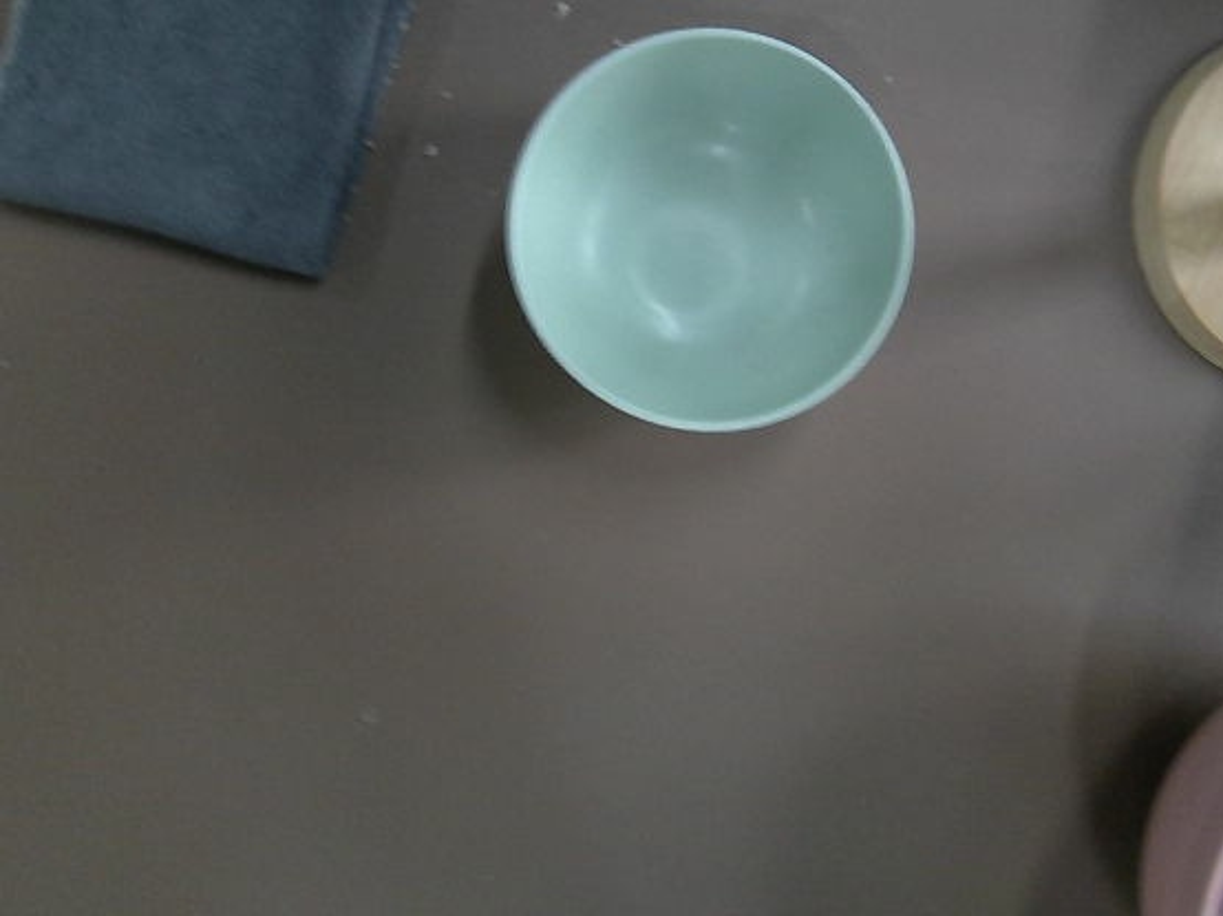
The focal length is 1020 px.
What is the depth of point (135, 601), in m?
0.364
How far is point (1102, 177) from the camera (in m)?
0.415
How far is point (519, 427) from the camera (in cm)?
38.3
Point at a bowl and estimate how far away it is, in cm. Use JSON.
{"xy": [709, 219], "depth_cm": 38.8}
